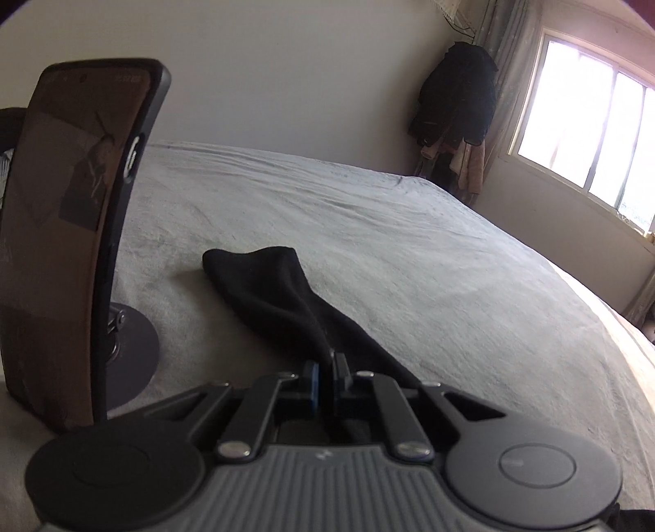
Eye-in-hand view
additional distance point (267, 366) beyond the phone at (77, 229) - 4.0 inches
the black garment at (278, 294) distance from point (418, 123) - 87.1 inches
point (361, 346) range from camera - 7.9 inches
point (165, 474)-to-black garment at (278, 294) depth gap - 6.4 inches
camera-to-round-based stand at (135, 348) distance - 6.1 inches
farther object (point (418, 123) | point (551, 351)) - point (418, 123)
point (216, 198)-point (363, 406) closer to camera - point (363, 406)
